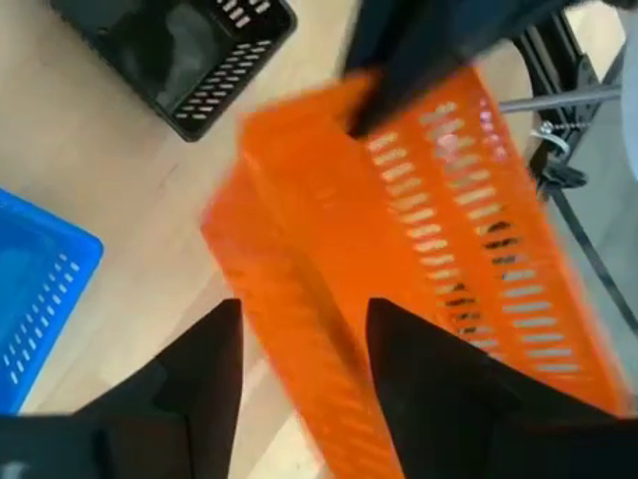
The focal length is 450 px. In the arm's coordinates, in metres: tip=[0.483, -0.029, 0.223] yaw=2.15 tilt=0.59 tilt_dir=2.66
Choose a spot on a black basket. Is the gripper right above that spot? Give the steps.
Black basket: at (189, 48)
Where the gripper would land: (288, 323)
Offset right in the picture ≈ 0.059 m (as if seen from straight overhead; perspective puts the point's pixel left of the landing spot)
Offset up in the picture ≈ 0.142 m
Picture right, in the arm's axes = (cos(yaw), sin(yaw)) = (cos(2.15), sin(2.15)) = (-0.547, 0.837)
Picture up, in the arm's axes = (-sin(yaw), cos(yaw)) = (-0.837, -0.547)
Move = offset right × picture right + offset up × picture up = 0.059 × (-0.547, 0.837) + 0.142 × (-0.837, -0.547) = (-0.151, -0.028) m
Target = tip + move = (0.483, -0.029) + (-0.151, -0.028) = (0.332, -0.057) m
Length of the move = √((-0.151)² + (-0.028)²) = 0.154 m
Lined up (within 0.02 m)? 0.154 ≥ 0.02, so no
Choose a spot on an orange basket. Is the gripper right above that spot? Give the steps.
Orange basket: at (393, 216)
Where the gripper would land: (288, 323)
Offset right in the picture ≈ 0.081 m
Offset up in the picture ≈ 0.026 m
Picture right, in the arm's axes = (cos(yaw), sin(yaw)) = (cos(2.15), sin(2.15)) = (-0.547, 0.837)
Picture up, in the arm's axes = (-sin(yaw), cos(yaw)) = (-0.837, -0.547)
Move = offset right × picture right + offset up × picture up = 0.081 × (-0.547, 0.837) + 0.026 × (-0.837, -0.547) = (-0.066, 0.054) m
Target = tip + move = (0.483, -0.029) + (-0.066, 0.054) = (0.417, 0.025) m
Length of the move = √((-0.066)² + 0.054²) = 0.085 m
Lined up (within 0.02 m)? 0.085 ≥ 0.02, so no
